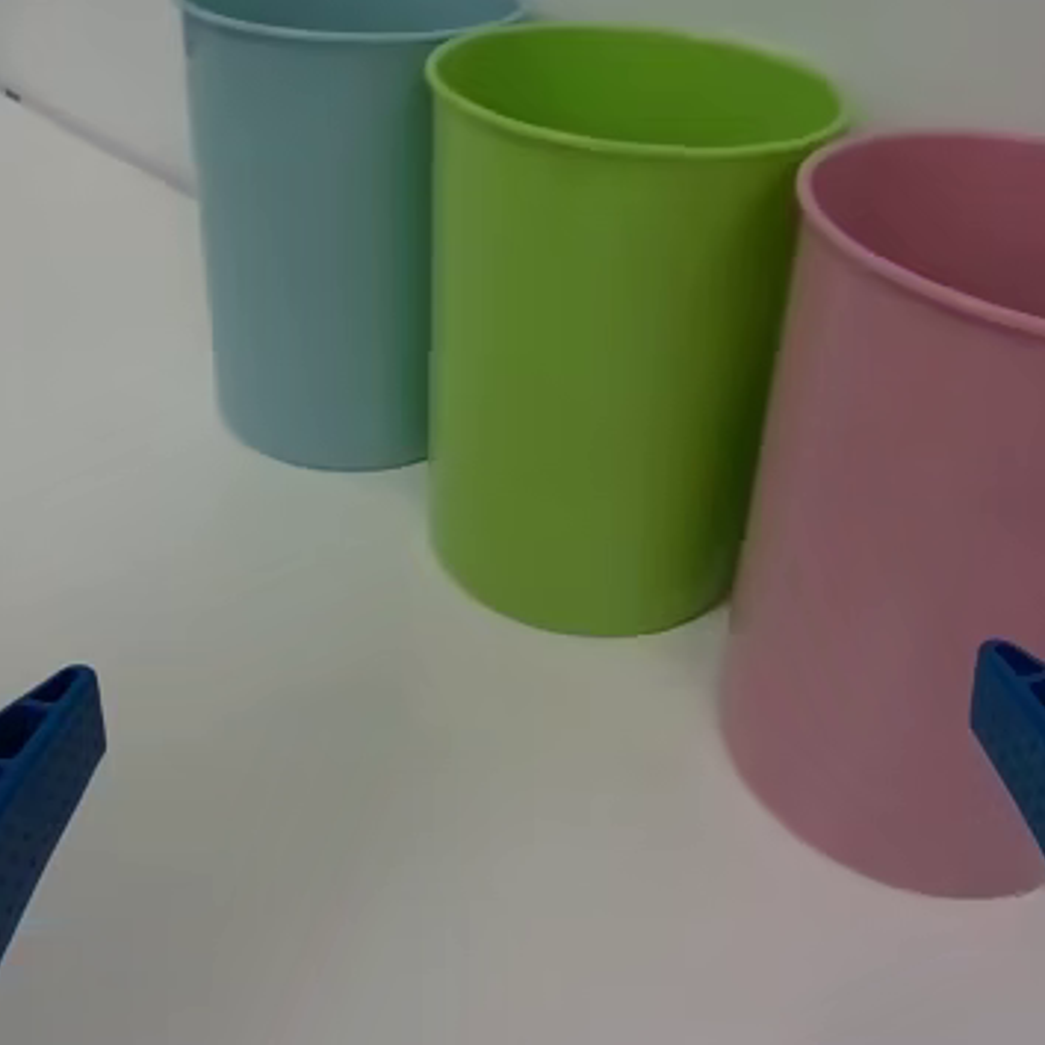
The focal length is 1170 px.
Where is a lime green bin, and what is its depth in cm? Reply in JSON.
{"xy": [615, 264], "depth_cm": 40.3}
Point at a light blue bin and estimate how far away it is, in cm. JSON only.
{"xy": [308, 119], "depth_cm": 48.9}
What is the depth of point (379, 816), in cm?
41.1
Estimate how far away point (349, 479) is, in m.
0.58
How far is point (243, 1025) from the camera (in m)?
0.34
